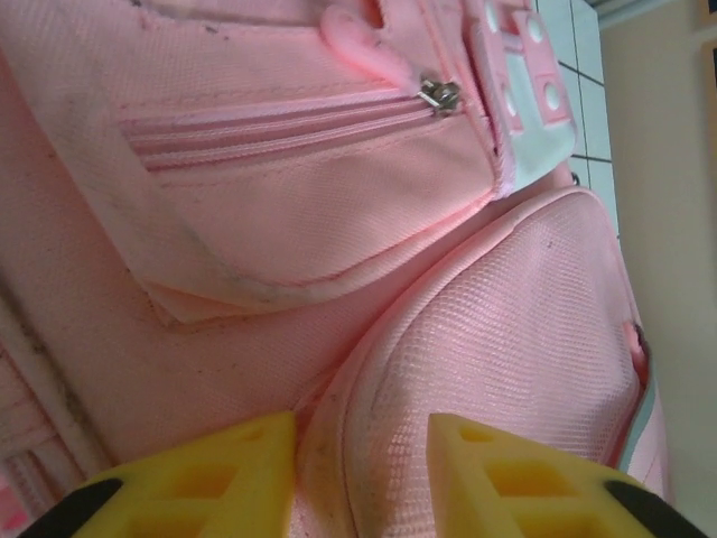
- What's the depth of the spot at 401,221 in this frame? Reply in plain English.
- The z-distance from the camera to the spot at 401,221 is 0.113 m.
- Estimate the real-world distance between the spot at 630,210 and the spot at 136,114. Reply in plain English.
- The vector from the spot at 630,210 to the spot at 136,114 has a length of 0.690 m.
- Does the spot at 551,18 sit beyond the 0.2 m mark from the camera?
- Yes.
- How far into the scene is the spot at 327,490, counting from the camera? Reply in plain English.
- The distance from the camera to the spot at 327,490 is 0.082 m.
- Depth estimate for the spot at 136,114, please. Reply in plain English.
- The distance between the lens and the spot at 136,114 is 0.075 m.
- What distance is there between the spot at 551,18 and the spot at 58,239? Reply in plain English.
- The estimated distance from the spot at 58,239 to the spot at 551,18 is 0.539 m.
